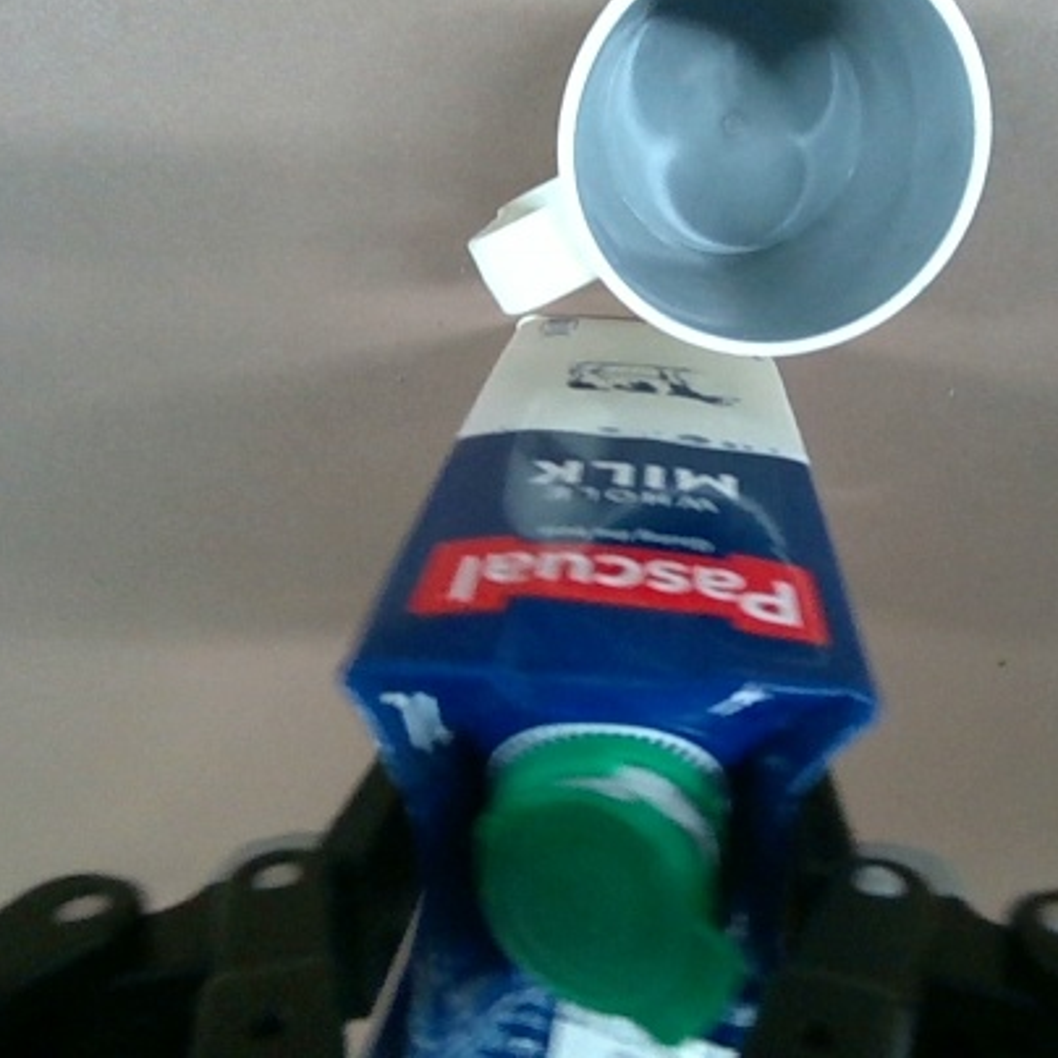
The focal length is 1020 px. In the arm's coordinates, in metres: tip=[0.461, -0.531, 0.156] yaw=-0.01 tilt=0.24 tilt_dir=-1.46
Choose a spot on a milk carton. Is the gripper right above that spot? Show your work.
Milk carton: pixel (621, 587)
Spot straight below the gripper: (604, 824)
Error right in the image: about 0.005 m
Error up in the image: about 0.049 m
Image right, in the arm's axes = (cos(yaw), sin(yaw)) = (cos(-0.01), sin(-0.01)) = (1.000, -0.010)
Image up, in the arm's axes = (-sin(yaw), cos(yaw)) = (0.010, 1.000)
Move = error right * image right + error up * image up = 0.005 * (1.000, -0.010) + 0.049 * (0.010, 1.000) = (0.005, 0.049) m
Goal = tip + move = (0.461, -0.531) + (0.005, 0.049) = (0.466, -0.482) m
Length of the move = sqrt(0.005^2 + 0.049^2) = 0.049 m
Lined up (within 0.02 m)? 0.049 >= 0.02, so no
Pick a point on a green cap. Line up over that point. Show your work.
Green cap: pixel (606, 883)
Spot straight below the gripper: (604, 824)
Error right in the image: about 0.002 m
Error up in the image: about 0.025 m (as if seen from straight overhead; perspective puts the point's pixel below the landing spot)
Image right, in the arm's axes = (cos(yaw), sin(yaw)) = (cos(-0.01), sin(-0.01)) = (1.000, -0.010)
Image up, in the arm's axes = (-sin(yaw), cos(yaw)) = (0.010, 1.000)
Move = error right * image right + error up * image up = 0.002 * (1.000, -0.010) + 0.025 * (0.010, 1.000) = (0.002, 0.025) m
Goal = tip + move = (0.461, -0.531) + (0.002, 0.025) = (0.463, -0.506) m
Length of the move = sqrt(0.002^2 + 0.025^2) = 0.025 m
Lined up already (within 0.02 m)? 0.025 >= 0.02, so no
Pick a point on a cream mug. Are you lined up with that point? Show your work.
Cream mug: pixel (768, 129)
Spot straight below the gripper: (604, 824)
Error right in the image: about 0.045 m
Error up in the image: about 0.102 m
Image right, in the arm's axes = (cos(yaw), sin(yaw)) = (cos(-0.01), sin(-0.01)) = (1.000, -0.010)
Image up, in the arm's axes = (-sin(yaw), cos(yaw)) = (0.010, 1.000)
Move = error right * image right + error up * image up = 0.045 * (1.000, -0.010) + 0.102 * (0.010, 1.000) = (0.046, 0.102) m
Goal = tip + move = (0.461, -0.531) + (0.046, 0.102) = (0.507, -0.429) m
Length of the move = sqrt(0.046^2 + 0.102^2) = 0.112 m
Lined up (within 0.02 m)? 0.112 >= 0.02, so no
